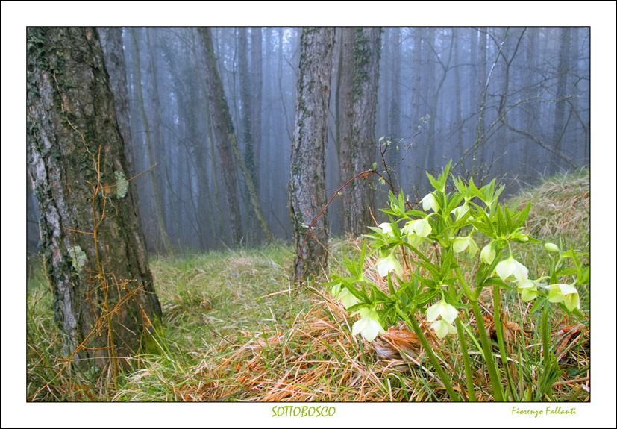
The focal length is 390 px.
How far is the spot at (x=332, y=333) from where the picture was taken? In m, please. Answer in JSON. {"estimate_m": 1.429}
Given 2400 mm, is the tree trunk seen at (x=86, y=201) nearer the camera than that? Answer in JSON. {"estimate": true}
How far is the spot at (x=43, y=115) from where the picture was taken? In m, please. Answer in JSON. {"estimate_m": 1.445}
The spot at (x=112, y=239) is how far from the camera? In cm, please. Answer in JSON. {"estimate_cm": 154.4}
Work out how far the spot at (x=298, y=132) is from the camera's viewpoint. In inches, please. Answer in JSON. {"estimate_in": 79.1}
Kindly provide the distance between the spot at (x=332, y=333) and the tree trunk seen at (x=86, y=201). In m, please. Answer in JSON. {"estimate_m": 1.064}
